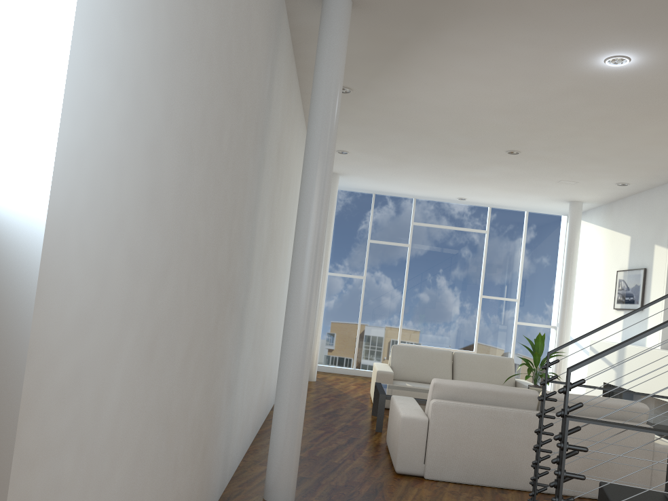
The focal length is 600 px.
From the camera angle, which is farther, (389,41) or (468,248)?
(468,248)

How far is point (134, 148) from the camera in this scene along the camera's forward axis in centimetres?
117

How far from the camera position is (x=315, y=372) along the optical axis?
6.83m

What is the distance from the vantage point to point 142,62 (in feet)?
3.82

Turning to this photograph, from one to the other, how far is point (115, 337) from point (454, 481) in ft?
8.88

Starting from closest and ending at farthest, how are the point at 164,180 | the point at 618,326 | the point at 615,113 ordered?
1. the point at 164,180
2. the point at 615,113
3. the point at 618,326

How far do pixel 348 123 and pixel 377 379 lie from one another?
2333 millimetres

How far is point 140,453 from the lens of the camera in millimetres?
1415

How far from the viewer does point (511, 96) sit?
13.0 ft

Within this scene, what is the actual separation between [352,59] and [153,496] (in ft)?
9.26

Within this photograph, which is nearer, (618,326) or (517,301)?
(618,326)

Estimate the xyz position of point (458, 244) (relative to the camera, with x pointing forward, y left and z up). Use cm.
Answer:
(799, -165, 8)

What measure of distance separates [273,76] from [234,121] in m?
0.90

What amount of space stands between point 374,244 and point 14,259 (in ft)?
23.6

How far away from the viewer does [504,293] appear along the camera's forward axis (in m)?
7.94

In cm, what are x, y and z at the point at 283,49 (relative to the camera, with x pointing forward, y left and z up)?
(319, 26, 105)

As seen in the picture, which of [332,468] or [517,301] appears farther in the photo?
[517,301]

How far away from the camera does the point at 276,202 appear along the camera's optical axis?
3656 millimetres

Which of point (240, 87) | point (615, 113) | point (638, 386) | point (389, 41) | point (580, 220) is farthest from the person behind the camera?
point (580, 220)

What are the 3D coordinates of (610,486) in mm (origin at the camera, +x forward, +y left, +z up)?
(2400, -1121, -956)

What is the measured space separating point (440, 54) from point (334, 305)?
486cm

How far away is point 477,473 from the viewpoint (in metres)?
3.36

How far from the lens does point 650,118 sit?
4053mm
